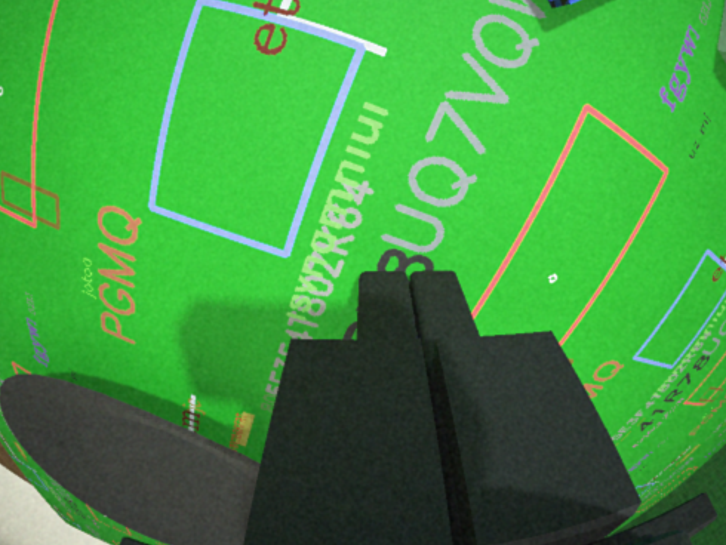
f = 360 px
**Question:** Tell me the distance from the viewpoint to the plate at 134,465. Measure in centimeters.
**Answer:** 15.8 cm from the camera.

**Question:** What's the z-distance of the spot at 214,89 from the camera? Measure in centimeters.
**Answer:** I'd say 7.3 cm.

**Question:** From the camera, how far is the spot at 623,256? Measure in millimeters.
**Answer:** The camera is 99 mm from the spot at 623,256.

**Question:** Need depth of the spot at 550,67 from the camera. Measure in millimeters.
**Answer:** Somewhere near 71 mm.

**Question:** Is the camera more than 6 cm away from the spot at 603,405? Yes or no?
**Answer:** Yes

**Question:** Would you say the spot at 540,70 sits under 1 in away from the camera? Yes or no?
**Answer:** No

